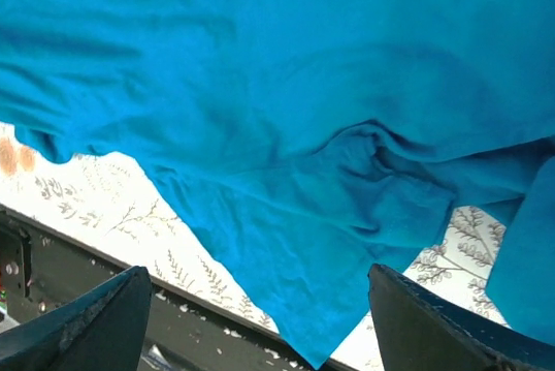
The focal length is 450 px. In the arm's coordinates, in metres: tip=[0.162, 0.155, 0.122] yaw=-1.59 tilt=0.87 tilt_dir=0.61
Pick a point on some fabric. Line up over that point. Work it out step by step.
Fabric: pixel (331, 99)
Going straight down, the gripper lands at: (365, 220)
Error right in the picture ≈ -0.024 m
Error up in the picture ≈ 0.060 m
Picture right, in the arm's axes = (cos(yaw), sin(yaw)) = (cos(-1.59), sin(-1.59)) = (-0.019, -1.000)
Picture up, in the arm's axes = (-sin(yaw), cos(yaw)) = (1.000, -0.019)
Move = error right × picture right + error up × picture up = -0.024 × (-0.019, -1.000) + 0.060 × (1.000, -0.019) = (0.060, 0.023) m
Goal = tip + move = (0.162, 0.155) + (0.060, 0.023) = (0.222, 0.178) m
Length of the move = √(0.060² + 0.023²) = 0.064 m
Lined up already (within 0.02 m)? 0.064 ≥ 0.02, so no
